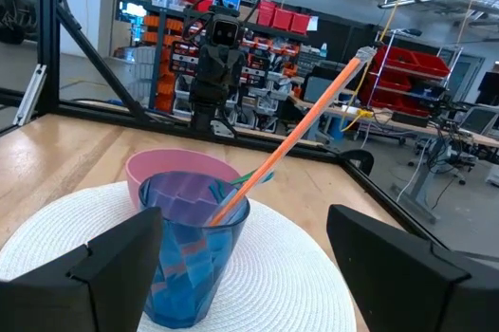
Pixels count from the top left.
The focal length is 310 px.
(1) displacement to the cup near (196,249), fingertip origin, gripper axes
A: 2.3 cm to the right / 7.6 cm up / 8.6 cm forward
B: 2.3 cm to the left / 7.6 cm down / 8.6 cm forward
C: 2.3 cm to the left / 7.6 cm up / 8.6 cm forward
D: 2.3 cm to the right / 7.6 cm down / 8.6 cm forward
Solution: B: 2.3 cm to the left / 7.6 cm down / 8.6 cm forward
(2) left or right for the round pink bowl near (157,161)
A: left
B: right
Solution: A: left
(3) Depth of the round pink bowl from the viewer?
A: 91.0 cm
B: 43.5 cm
C: 20.8 cm
D: 10.0 cm
Solution: B: 43.5 cm
